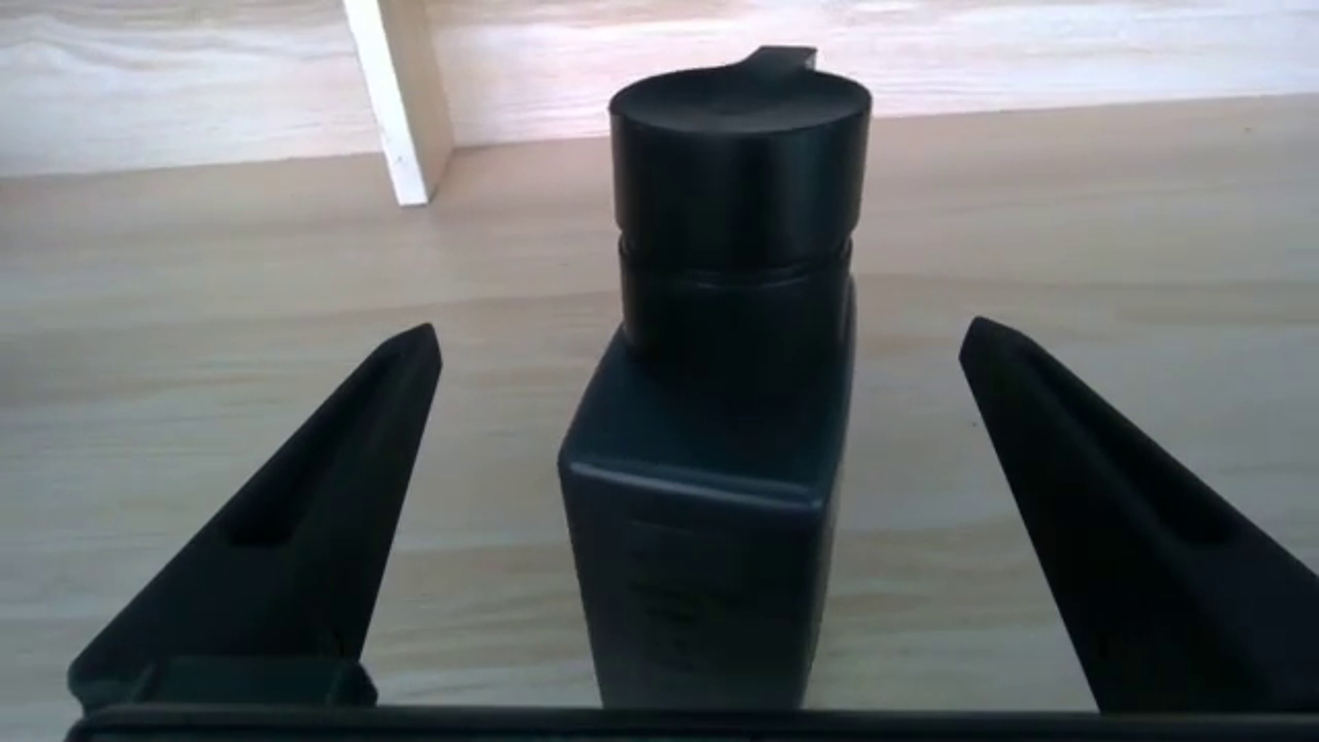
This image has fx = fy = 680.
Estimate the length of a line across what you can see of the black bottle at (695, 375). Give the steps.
Actual span ≈ 3.5 cm
Edges: (600, 365), (848, 393)
Span in the image = √((848 − 600)² + (393 − 365)²) = 250 px
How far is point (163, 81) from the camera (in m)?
0.437
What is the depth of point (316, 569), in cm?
7.4
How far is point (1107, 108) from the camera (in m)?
0.427
